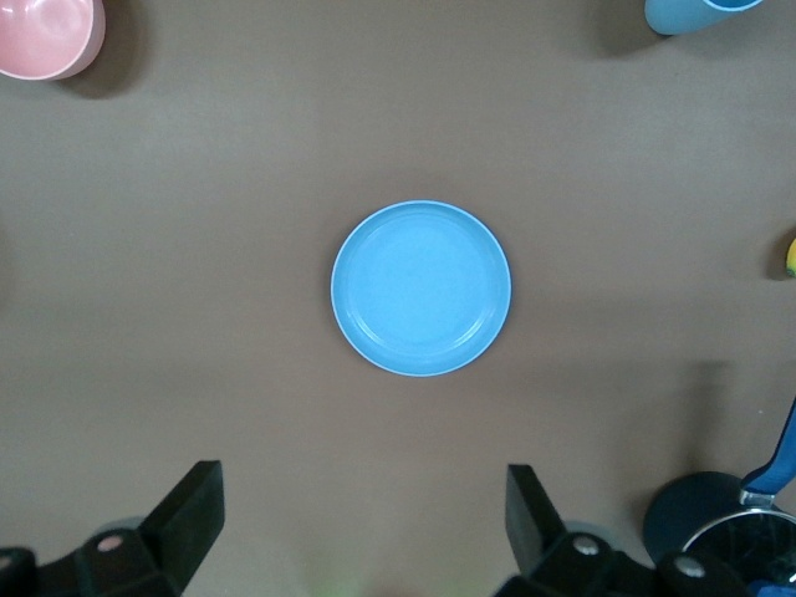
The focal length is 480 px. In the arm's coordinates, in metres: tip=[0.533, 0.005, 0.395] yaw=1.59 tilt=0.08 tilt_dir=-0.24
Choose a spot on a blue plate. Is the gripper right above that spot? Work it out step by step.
Blue plate: pixel (419, 290)
Where the gripper would land: (395, 285)
Offset right in the image ≈ 0.028 m
Offset up in the image ≈ -0.006 m
Image right, in the arm's axes = (cos(yaw), sin(yaw)) = (cos(1.59), sin(1.59)) = (-0.019, 1.000)
Image up, in the arm's axes = (-sin(yaw), cos(yaw)) = (-1.000, -0.019)
Move = offset right × image right + offset up × image up = 0.028 × (-0.019, 1.000) + (-0.006) × (-1.000, -0.019) = (0.005, 0.028) m
Target = tip + move = (0.533, 0.005) + (0.005, 0.028) = (0.538, 0.033) m
Length of the move = √(0.005² + 0.028²) = 0.028 m
Lined up (within 0.02 m)? 0.028 ≥ 0.02, so no
